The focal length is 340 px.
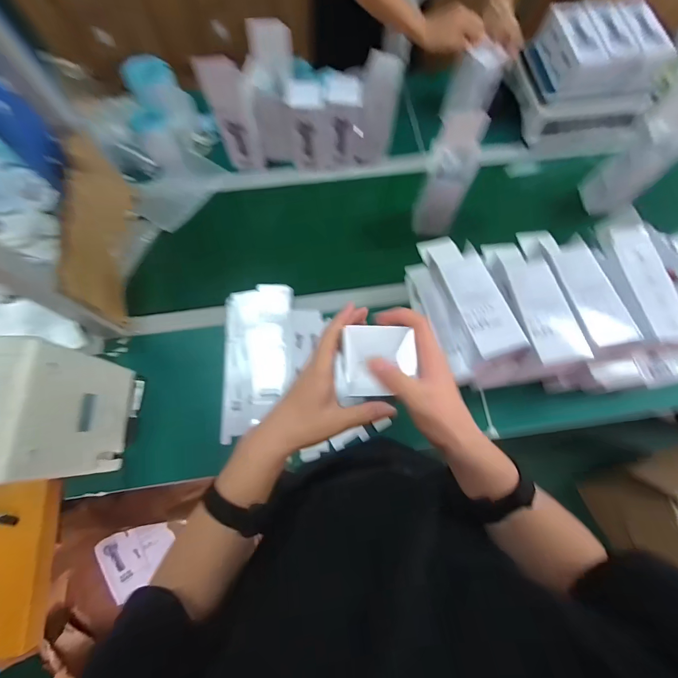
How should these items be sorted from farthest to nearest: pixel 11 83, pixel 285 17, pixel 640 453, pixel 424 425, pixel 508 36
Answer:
pixel 640 453 → pixel 285 17 → pixel 508 36 → pixel 11 83 → pixel 424 425

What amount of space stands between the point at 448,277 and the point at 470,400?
0.281 metres

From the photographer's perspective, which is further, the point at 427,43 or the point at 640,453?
the point at 640,453

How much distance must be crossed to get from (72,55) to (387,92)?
112.6 cm

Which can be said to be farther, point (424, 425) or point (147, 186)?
point (147, 186)

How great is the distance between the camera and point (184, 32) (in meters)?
1.131

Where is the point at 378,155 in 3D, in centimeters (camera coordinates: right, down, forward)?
(9.6, -44.8, 82.4)

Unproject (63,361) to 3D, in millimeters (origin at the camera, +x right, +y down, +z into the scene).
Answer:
(-410, 34, 500)

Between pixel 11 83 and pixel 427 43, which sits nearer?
pixel 11 83

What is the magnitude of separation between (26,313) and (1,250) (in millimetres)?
193

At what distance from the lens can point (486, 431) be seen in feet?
2.174

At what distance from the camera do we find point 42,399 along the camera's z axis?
46.0cm

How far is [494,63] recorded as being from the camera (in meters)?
0.728

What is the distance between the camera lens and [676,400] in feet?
4.350

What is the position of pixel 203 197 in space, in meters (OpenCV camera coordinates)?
(-0.324, -0.338, 0.804)

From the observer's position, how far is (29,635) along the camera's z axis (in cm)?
56.8

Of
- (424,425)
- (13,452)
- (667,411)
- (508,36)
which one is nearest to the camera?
(424,425)

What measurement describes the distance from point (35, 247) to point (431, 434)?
775 mm

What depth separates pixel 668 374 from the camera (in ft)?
1.999

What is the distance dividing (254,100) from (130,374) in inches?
24.15

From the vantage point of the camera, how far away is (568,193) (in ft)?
2.775

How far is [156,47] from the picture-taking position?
114.9 centimetres

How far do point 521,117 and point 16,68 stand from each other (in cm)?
102.9
